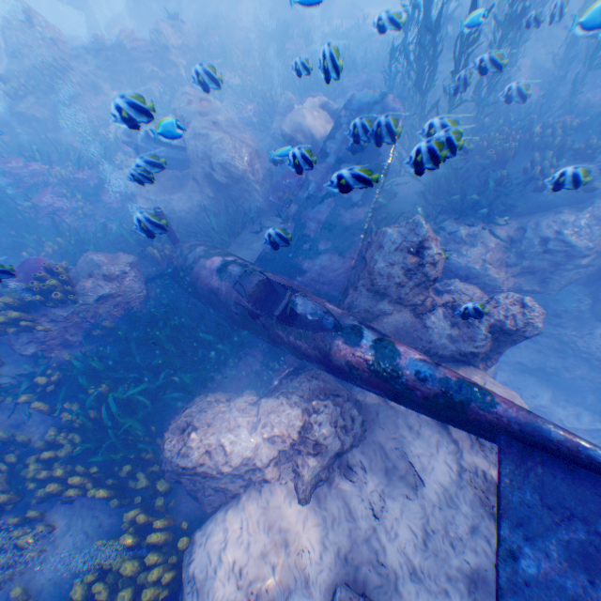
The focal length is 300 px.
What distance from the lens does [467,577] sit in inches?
148

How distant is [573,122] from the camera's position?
888 centimetres

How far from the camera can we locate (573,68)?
11.3 metres

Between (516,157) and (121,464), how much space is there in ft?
42.2

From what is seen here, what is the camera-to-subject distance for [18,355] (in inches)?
274

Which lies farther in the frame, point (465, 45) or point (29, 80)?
point (29, 80)

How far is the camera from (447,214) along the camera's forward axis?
28.8 ft

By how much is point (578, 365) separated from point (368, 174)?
457 inches

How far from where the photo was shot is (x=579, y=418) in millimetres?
10320

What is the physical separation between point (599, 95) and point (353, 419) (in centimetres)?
1387

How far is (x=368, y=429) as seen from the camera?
5.12 meters

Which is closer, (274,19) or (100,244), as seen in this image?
(100,244)

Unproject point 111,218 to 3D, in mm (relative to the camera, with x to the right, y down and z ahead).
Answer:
(-7473, -3245, 11867)

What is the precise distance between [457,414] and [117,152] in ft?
54.8

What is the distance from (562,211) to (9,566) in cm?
1407

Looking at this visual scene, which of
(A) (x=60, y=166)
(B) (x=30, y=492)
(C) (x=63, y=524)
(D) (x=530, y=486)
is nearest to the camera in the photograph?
(D) (x=530, y=486)

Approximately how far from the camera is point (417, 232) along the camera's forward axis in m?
5.32

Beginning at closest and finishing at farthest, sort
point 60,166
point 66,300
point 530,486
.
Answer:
point 530,486 → point 66,300 → point 60,166

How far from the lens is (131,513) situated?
4836mm

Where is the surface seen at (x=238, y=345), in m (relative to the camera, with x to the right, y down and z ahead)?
(-1.44, 1.03, 6.93)

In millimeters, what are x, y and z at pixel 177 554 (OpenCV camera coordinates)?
(-1822, 3777, 4469)

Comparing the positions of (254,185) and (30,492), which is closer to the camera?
(30,492)

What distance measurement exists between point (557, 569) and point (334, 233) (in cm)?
647
